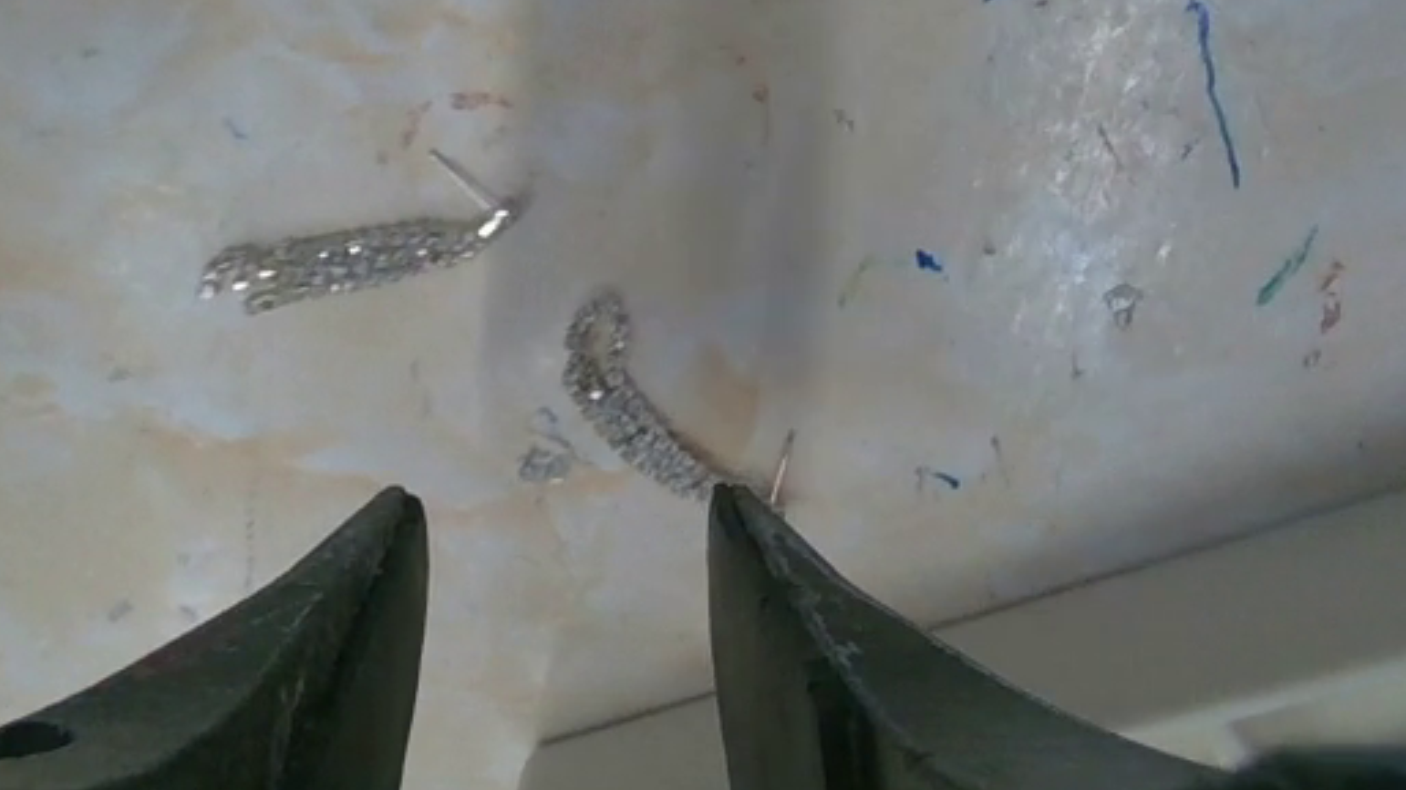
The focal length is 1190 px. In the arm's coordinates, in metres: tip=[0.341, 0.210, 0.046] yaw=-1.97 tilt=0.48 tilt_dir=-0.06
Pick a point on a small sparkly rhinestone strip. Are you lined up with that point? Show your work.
Small sparkly rhinestone strip: pixel (657, 449)
Going straight down, the gripper lands at: (600, 411)
Offset right in the image ~ 0.009 m
Offset up in the image ~ -0.006 m
Image right, in the arm's axes = (cos(yaw), sin(yaw)) = (cos(-1.97), sin(-1.97)) = (-0.389, -0.921)
Image up, in the arm's axes = (-sin(yaw), cos(yaw)) = (0.921, -0.389)
Move = offset right * image right + offset up * image up = 0.009 * (-0.389, -0.921) + (-0.006) * (0.921, -0.389) = (-0.009, -0.006) m
Target = tip + move = (0.341, 0.210) + (-0.009, -0.006) = (0.332, 0.204) m
Length of the move = sqrt((-0.009)**2 + (-0.006)**2) = 0.011 m
Lined up (within 0.02 m)? 0.011 < 0.02, so yes
